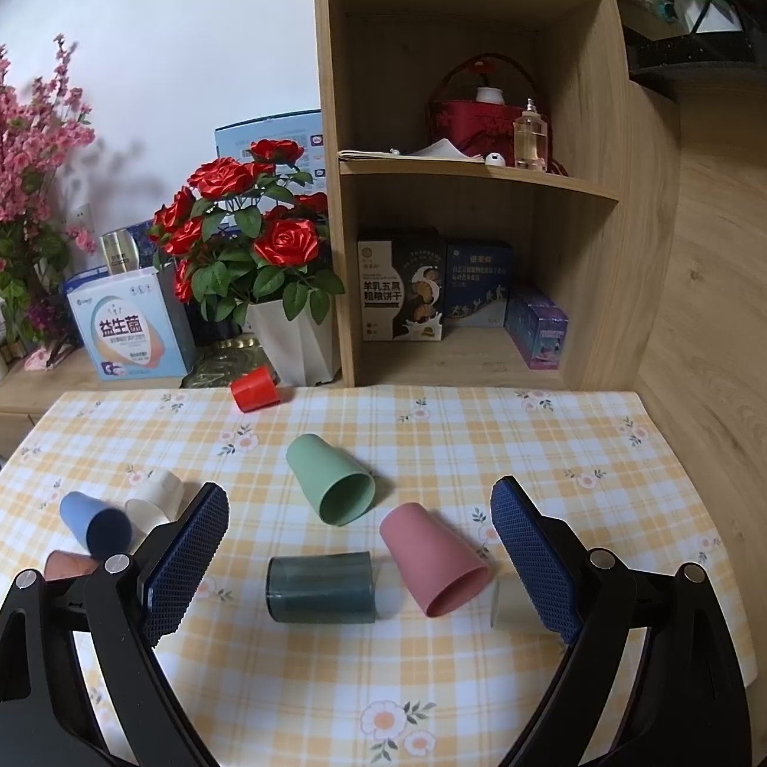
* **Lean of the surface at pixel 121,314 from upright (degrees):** 1
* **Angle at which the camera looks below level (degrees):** 34
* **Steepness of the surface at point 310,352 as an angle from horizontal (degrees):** 80
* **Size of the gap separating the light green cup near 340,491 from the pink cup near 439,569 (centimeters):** 5.2
